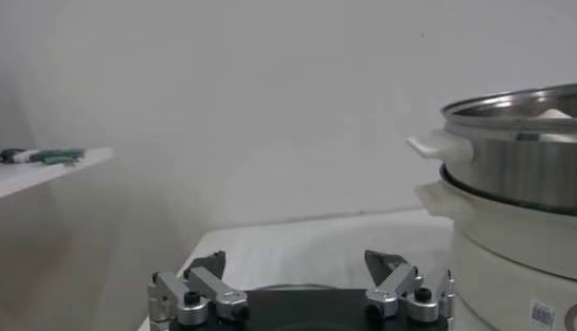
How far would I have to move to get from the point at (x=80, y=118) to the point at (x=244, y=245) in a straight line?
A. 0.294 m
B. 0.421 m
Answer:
B
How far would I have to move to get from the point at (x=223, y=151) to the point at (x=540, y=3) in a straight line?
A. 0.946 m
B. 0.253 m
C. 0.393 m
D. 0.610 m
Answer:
D
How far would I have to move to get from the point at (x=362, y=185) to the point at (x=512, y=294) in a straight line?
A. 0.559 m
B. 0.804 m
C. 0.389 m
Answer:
C
